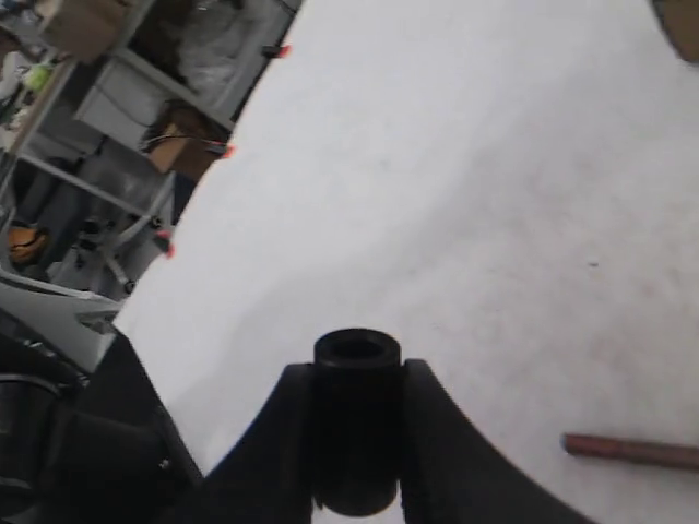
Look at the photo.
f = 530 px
Out of the spot at [215, 502] and the spot at [543, 365], the one further from the camera is the spot at [543, 365].
Out of the spot at [481, 31] and the spot at [160, 342], the one further from the camera is the spot at [160, 342].
Out of the spot at [372, 307] and the spot at [557, 185], the one further from the camera is the spot at [372, 307].
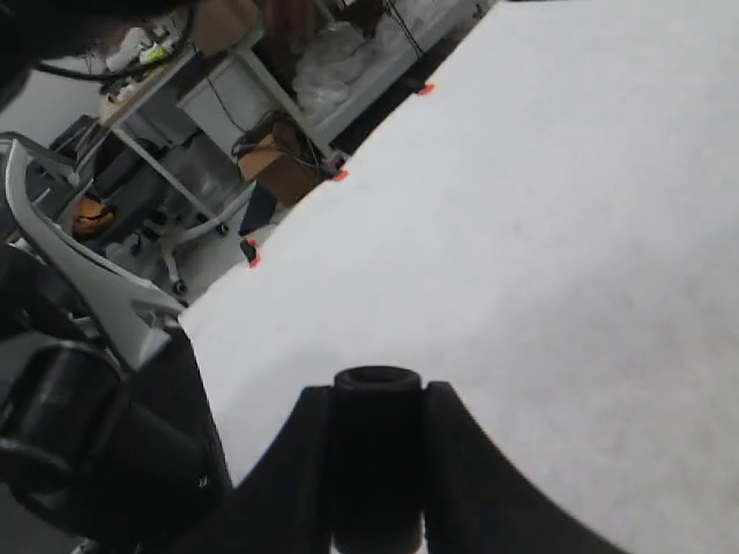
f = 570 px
Out of the spot at [495, 127] and the spot at [704, 455], the one further from the camera is the spot at [495, 127].
Out of the spot at [328, 252] and the spot at [469, 45], the one further from the camera is the spot at [469, 45].
Out of the spot at [499, 111] and the spot at [5, 402], the one further from the camera is the spot at [499, 111].
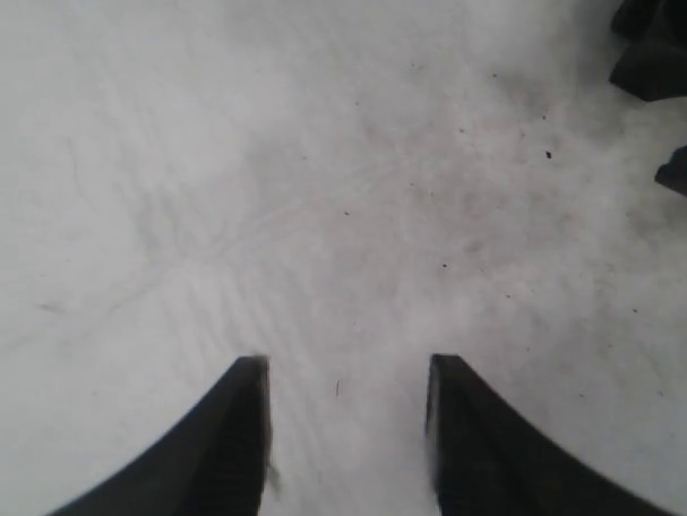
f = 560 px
Out of the spot at [415, 14] and the spot at [564, 509], the one further from the camera is the spot at [415, 14].
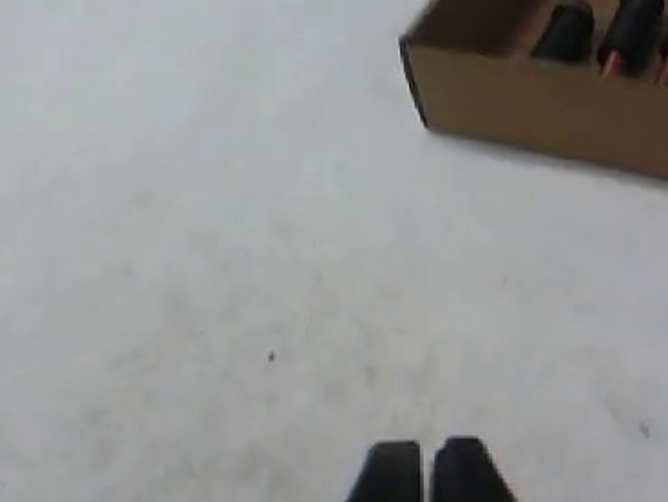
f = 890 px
Out of the spot at [156, 31] and the spot at [58, 238], the one further from the camera is the spot at [156, 31].
